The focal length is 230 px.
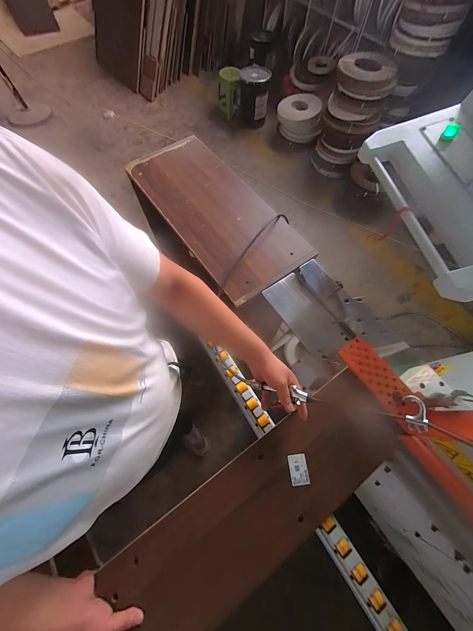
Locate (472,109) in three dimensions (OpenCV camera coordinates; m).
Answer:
(0.578, -0.505, 0.568)

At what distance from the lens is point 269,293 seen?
0.729 m

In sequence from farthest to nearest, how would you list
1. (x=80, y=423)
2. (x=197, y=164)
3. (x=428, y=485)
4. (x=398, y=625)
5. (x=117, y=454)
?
(x=197, y=164) → (x=428, y=485) → (x=398, y=625) → (x=117, y=454) → (x=80, y=423)

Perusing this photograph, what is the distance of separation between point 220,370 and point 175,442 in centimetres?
88.0

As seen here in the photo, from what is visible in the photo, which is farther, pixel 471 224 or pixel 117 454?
pixel 471 224

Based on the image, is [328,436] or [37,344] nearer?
[37,344]

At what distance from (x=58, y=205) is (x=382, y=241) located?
7.309 ft

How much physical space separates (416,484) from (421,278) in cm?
164.7

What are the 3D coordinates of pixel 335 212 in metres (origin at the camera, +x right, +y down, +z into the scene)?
(0.874, -0.912, 2.054)

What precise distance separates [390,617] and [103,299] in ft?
2.545

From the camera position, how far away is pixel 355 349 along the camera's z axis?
0.592 m

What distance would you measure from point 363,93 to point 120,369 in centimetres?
246.6

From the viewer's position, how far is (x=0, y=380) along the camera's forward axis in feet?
0.546

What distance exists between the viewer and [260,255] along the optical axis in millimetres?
799

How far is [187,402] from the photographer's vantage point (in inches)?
58.57

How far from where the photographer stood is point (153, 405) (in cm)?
34.2

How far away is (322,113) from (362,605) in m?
2.893

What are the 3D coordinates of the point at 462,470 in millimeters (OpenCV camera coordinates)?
(424, 291, 435)

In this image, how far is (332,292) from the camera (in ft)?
2.364

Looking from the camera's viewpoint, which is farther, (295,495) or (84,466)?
(295,495)

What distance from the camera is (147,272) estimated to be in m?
0.354

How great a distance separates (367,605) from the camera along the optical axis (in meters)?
0.469

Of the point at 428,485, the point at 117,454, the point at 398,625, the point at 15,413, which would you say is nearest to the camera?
the point at 15,413
